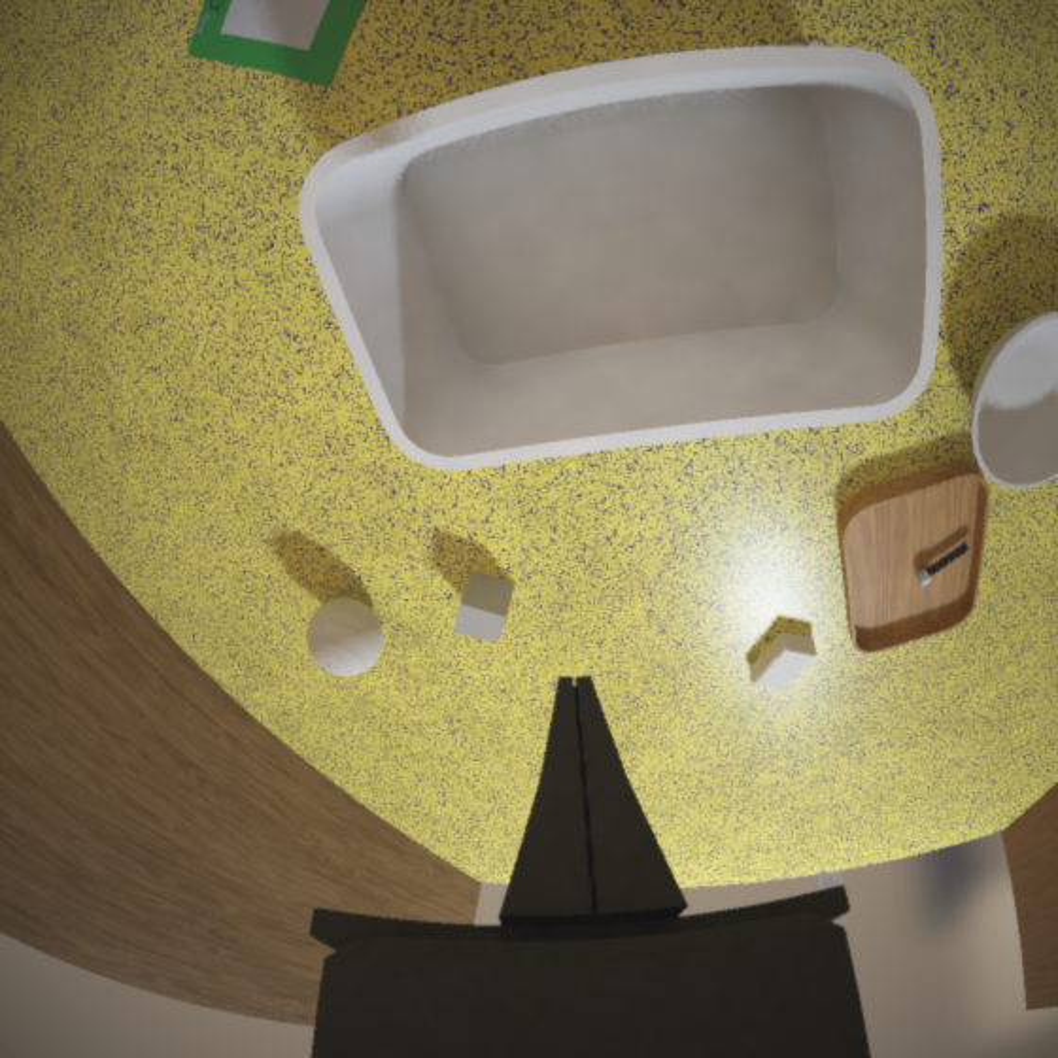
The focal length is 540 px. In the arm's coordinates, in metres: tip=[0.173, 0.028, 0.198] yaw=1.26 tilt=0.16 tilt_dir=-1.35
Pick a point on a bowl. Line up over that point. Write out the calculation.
Bowl: at (1019, 405)
Where the gripper would land: (599, 384)
Error right in the image ≈ 0.232 m
Error up in the image ≈ 0.029 m (as if seen from straight overhead; perspective puts the point's pixel below the landing spot)
Image right, in the arm's axes = (cos(yaw), sin(yaw)) = (cos(1.26), sin(1.26)) = (0.306, 0.952)
Image up, in the arm's axes = (-sin(yaw), cos(yaw)) = (-0.952, 0.306)
Move = error right × image right + error up × image up = 0.232 × (0.306, 0.952) + 0.029 × (-0.952, 0.306) = (0.043, 0.230) m
Target = tip + move = (0.173, 0.028) + (0.043, 0.230) = (0.216, 0.258) m
Distance to move = √(0.043² + 0.230²) = 0.234 m
Lined up before moving (within 0.02 m)? 0.234 ≥ 0.02, so no
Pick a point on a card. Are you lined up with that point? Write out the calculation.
Card: at (278, 34)
Where the gripper would land: (599, 384)
Error right in the image ≈ -0.142 m
Error up in the image ≈ 0.176 m
Image right, in the arm's axes = (cos(yaw), sin(yaw)) = (cos(1.26), sin(1.26)) = (0.306, 0.952)
Image up, in the arm's axes = (-sin(yaw), cos(yaw)) = (-0.952, 0.306)
Move = error right × image right + error up × image up = -0.142 × (0.306, 0.952) + 0.176 × (-0.952, 0.306) = (-0.211, -0.081) m
Target = tip + move = (0.173, 0.028) + (-0.211, -0.081) = (-0.038, -0.053) m
Distance to move = √((-0.211)² + (-0.081)²) = 0.226 m
Lined up (within 0.02 m)? 0.226 ≥ 0.02, so no
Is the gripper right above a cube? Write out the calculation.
Cube: at (484, 607)
Where the gripper would land: (599, 384)
Error right in the image ≈ -0.057 m
Error up in the image ≈ -0.137 m
Image right, in the arm's axes = (cos(yaw), sin(yaw)) = (cos(1.26), sin(1.26)) = (0.306, 0.952)
Image up, in the arm's axes = (-sin(yaw), cos(yaw)) = (-0.952, 0.306)
Move = error right × image right + error up × image up = -0.057 × (0.306, 0.952) + (-0.137) × (-0.952, 0.306) = (0.113, -0.096) m
Target = tip + move = (0.173, 0.028) + (0.113, -0.096) = (0.286, -0.068) m
Distance to move = √(0.113² + (-0.096)²) = 0.148 m
Lined up (within 0.02 m)? 0.148 ≥ 0.02, so no
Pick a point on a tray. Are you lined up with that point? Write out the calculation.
Tray: at (907, 548)
Where the gripper would land: (599, 384)
Error right in the image ≈ 0.202 m
Error up in the image ≈ -0.080 m
Image right, in the arm's axes = (cos(yaw), sin(yaw)) = (cos(1.26), sin(1.26)) = (0.306, 0.952)
Image up, in the arm's axes = (-sin(yaw), cos(yaw)) = (-0.952, 0.306)
Move = error right × image right + error up × image up = 0.202 × (0.306, 0.952) + (-0.080) × (-0.952, 0.306) = (0.138, 0.168) m
Target = tip + move = (0.173, 0.028) + (0.138, 0.168) = (0.311, 0.196) m
Distance to move = √(0.138² + 0.168²) = 0.217 m
Lined up (within 0.02 m)? 0.217 ≥ 0.02, so no
